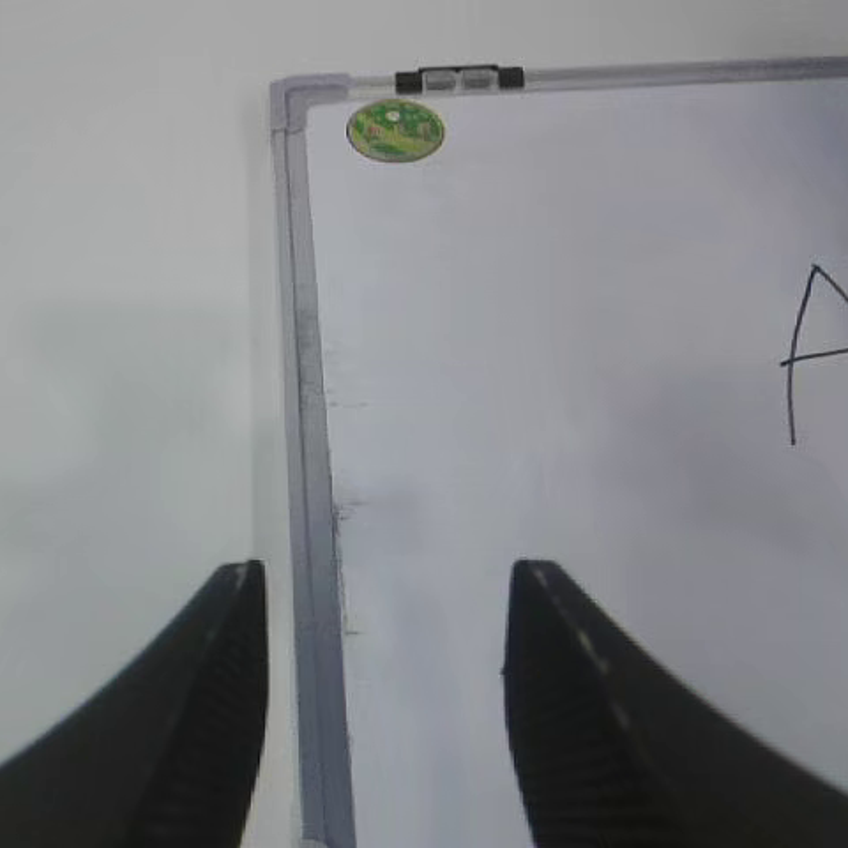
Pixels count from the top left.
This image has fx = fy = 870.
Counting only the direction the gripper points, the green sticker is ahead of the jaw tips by 41.7 cm.
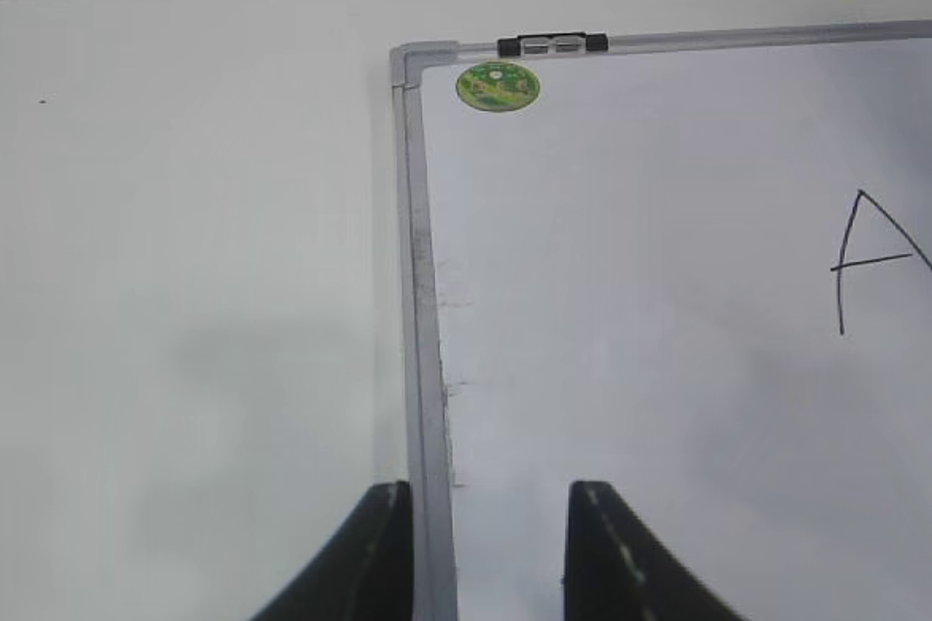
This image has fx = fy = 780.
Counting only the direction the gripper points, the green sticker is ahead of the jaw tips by 44.5 cm.
